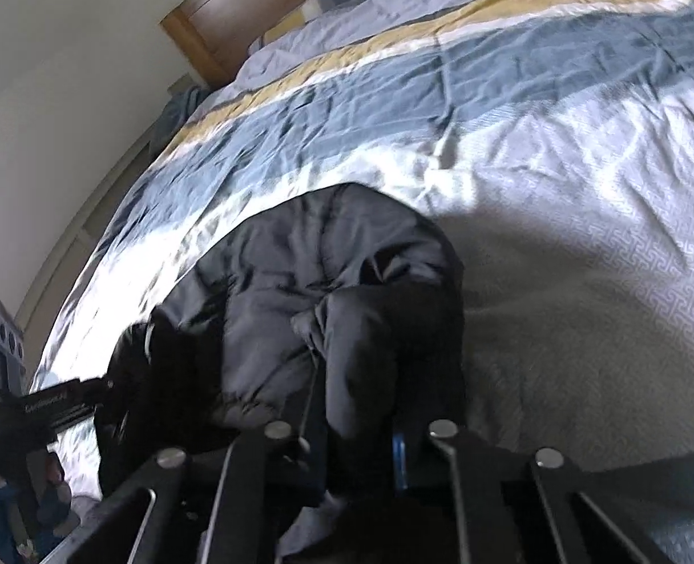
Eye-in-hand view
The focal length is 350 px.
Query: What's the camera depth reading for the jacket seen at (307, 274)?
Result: Approximately 213 mm
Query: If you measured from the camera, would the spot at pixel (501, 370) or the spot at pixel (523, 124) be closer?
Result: The spot at pixel (501, 370)
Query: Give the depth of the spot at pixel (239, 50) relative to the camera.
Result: Approximately 1164 mm
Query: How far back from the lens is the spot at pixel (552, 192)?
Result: Approximately 216 mm
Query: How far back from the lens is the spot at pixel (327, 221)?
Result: Approximately 209 mm
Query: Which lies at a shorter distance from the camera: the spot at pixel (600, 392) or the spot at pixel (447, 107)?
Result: The spot at pixel (600, 392)
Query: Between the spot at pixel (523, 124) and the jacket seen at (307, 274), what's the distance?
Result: Approximately 245 mm
